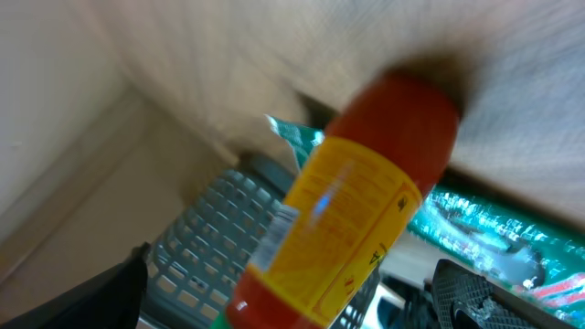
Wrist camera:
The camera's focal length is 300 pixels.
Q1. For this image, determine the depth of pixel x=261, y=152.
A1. 470mm.

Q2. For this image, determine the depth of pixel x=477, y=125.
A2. 147mm.

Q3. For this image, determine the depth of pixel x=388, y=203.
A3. 126mm.

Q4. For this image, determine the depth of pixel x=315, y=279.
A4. 119mm.

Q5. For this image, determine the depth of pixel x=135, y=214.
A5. 756mm.

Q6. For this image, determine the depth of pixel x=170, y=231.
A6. 450mm.

